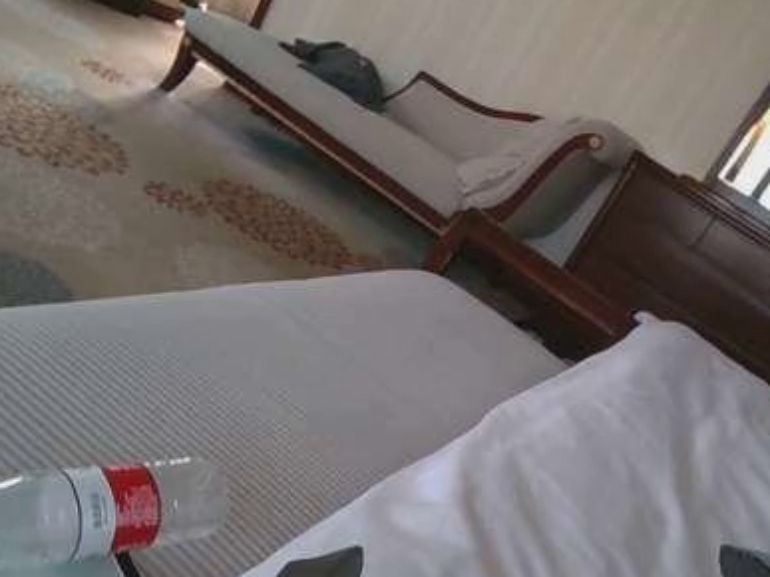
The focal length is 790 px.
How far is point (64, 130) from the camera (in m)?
2.408
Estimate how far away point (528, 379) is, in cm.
139.9
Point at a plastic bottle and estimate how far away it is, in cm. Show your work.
Position in the image: (62, 516)
Edges: (53, 472), (64, 561)
Size in the image = sqrt((64 - 53)^2 + (561 - 472)^2) = 90 px
Physical size: about 5.9 cm
Distance from the camera = focal length * physical size / size in the image = 790 * 5.9 / 90 = 51.8 cm
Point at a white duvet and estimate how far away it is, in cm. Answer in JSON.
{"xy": [583, 510], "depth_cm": 64.4}
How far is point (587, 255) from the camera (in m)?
3.144
